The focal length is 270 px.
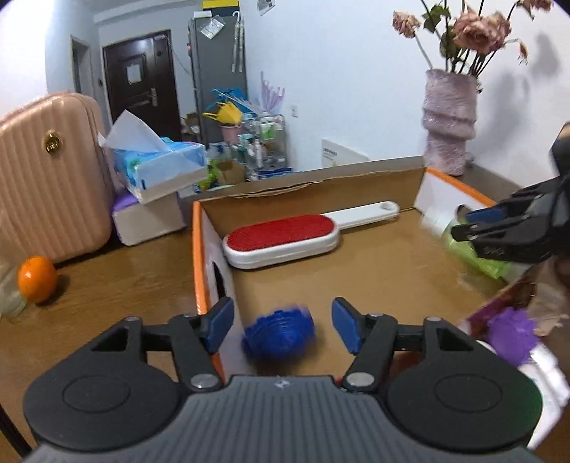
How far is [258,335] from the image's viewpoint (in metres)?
0.17

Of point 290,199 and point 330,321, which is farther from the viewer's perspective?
point 290,199

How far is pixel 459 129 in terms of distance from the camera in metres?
0.44

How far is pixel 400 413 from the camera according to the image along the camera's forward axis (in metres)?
0.04

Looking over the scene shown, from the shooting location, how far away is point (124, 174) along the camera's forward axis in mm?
308

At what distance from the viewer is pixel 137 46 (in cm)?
290.0

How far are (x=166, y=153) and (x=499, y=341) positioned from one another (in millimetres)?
391

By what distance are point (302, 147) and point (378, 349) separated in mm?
1761

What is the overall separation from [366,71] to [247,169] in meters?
1.35

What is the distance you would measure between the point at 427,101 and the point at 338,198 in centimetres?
38.0

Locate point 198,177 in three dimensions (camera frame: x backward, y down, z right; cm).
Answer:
(-33.4, -7.9, -11.4)

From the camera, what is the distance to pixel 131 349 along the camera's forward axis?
0.225 feet

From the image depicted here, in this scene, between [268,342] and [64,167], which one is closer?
[268,342]

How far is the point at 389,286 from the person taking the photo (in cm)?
24.9

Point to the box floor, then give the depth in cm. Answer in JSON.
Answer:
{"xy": [374, 271], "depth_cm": 27.0}

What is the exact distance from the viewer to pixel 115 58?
285.5cm

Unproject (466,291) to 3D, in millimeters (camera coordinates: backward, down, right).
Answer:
(-229, 56, 191)

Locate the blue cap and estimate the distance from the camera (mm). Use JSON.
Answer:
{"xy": [279, 333], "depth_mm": 168}

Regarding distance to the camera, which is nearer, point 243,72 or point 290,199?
point 290,199
